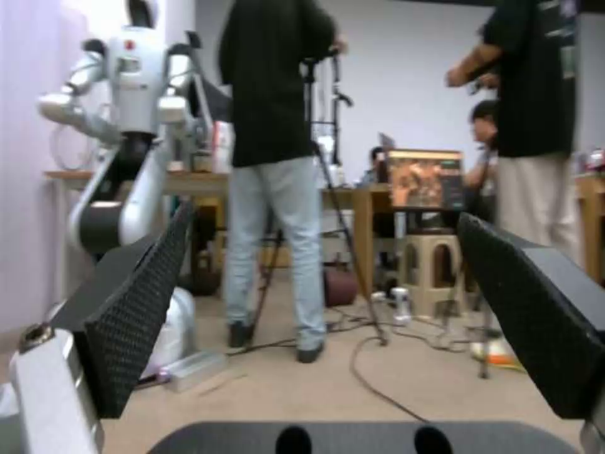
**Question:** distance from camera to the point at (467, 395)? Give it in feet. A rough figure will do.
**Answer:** 4 ft.

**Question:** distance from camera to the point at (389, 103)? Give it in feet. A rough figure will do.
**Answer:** 16 ft.

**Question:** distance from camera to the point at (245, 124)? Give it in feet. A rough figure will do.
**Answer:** 5 ft.

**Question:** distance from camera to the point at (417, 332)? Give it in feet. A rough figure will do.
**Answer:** 6 ft.

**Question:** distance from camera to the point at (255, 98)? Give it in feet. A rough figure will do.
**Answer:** 4 ft.

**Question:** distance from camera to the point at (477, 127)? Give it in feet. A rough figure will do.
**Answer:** 8 ft.

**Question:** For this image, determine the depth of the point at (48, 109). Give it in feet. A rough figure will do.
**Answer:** 4 ft.

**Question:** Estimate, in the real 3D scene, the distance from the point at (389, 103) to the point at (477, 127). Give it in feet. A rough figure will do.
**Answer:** 9 ft.

